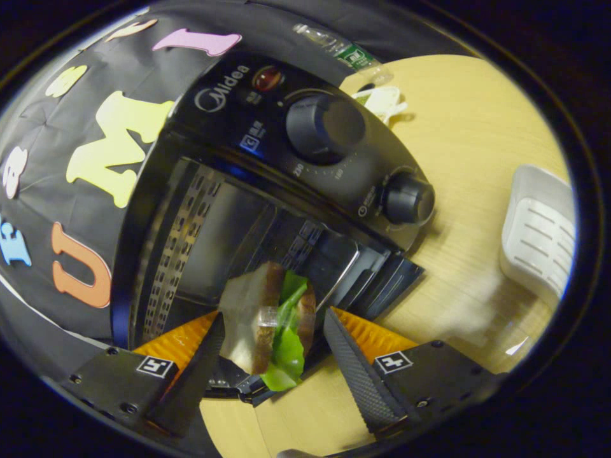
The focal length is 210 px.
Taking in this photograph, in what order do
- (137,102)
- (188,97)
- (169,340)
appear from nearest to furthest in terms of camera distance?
(188,97) → (169,340) → (137,102)

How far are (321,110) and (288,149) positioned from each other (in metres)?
0.024

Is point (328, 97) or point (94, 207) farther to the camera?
point (94, 207)

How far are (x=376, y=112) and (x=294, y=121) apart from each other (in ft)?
0.792

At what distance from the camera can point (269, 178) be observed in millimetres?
83

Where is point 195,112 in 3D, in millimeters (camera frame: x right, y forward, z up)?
(-38, 56, 50)

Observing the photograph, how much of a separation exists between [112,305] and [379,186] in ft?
0.588

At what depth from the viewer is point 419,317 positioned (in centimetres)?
14.6

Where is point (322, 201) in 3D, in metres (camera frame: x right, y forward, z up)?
(0.008, 0.098, 0.015)

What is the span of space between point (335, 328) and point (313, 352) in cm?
7.3

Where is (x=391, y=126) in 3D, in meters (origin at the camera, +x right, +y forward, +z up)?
(0.124, 0.227, 0.154)

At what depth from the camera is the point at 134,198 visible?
64mm

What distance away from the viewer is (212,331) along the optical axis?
0.099m

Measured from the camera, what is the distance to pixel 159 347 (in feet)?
0.222

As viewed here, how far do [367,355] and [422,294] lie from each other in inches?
3.98

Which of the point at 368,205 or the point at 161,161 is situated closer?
the point at 161,161

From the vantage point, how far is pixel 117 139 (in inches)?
12.22

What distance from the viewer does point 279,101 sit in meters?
0.069

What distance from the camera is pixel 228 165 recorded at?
75 mm

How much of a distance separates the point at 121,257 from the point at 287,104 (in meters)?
0.113

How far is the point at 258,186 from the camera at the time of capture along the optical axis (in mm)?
86

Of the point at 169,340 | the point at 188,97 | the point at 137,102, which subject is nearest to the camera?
the point at 188,97

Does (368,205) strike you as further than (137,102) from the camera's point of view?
No
